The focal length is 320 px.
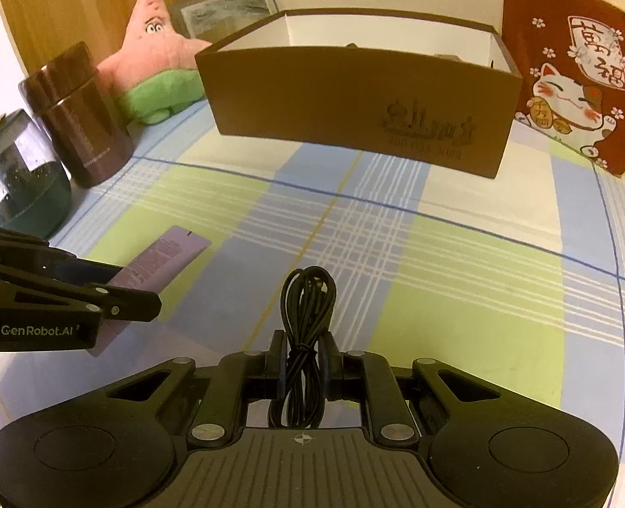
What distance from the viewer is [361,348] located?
0.206m

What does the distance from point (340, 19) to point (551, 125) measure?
35.5 centimetres

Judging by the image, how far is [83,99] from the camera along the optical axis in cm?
29.1

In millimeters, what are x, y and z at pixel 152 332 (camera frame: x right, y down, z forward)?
(-125, 61, 226)

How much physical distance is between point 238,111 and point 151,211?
0.154m

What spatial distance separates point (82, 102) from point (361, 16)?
41.7 centimetres

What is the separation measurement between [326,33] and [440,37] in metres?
0.186

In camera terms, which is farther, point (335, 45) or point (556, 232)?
point (335, 45)

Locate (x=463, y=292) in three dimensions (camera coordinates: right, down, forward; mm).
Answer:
(114, 28, 223)

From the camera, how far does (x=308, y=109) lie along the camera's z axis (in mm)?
318

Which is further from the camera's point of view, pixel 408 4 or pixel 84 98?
pixel 408 4

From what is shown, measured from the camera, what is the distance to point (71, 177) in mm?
368

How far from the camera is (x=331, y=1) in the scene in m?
0.518

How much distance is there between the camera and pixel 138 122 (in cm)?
46.8

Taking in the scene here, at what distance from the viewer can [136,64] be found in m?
0.362

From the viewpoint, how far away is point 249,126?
36.7cm

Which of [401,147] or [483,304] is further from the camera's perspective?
[401,147]

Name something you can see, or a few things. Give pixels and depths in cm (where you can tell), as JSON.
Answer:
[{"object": "coiled black cable", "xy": [307, 308]}, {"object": "red lucky-cat cushion", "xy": [575, 71]}, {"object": "dark glass jar", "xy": [23, 179]}, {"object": "brown canister", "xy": [79, 114], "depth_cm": 29.6}]
